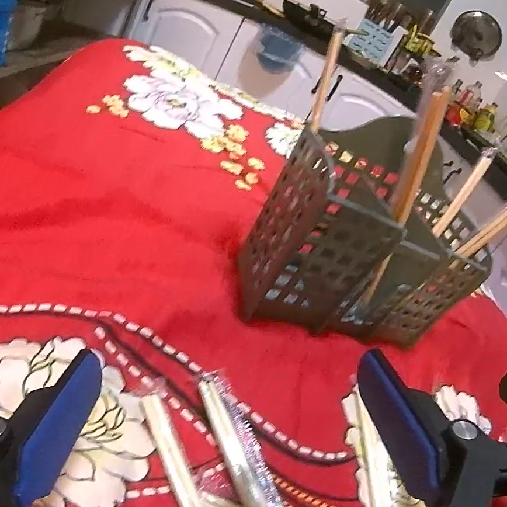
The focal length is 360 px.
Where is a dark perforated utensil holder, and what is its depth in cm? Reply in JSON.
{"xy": [323, 230], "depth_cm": 19.8}
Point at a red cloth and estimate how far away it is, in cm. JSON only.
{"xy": [63, 211], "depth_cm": 23.5}
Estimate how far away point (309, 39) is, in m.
1.159
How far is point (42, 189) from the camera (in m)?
0.239
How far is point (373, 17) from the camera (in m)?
1.451
